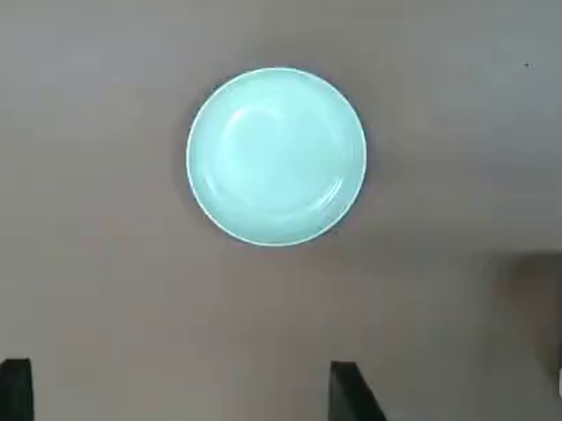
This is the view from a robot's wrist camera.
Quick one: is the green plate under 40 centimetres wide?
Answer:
yes
